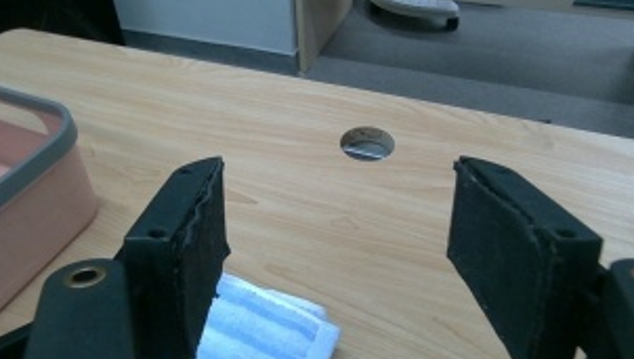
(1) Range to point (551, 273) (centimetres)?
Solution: 7.0cm.
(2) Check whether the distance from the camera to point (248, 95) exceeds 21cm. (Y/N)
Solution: Y.
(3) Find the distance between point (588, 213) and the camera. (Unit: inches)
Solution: 14.0in.
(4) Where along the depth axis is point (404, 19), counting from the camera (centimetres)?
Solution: 189.5cm.
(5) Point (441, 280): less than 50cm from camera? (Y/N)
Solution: Y.
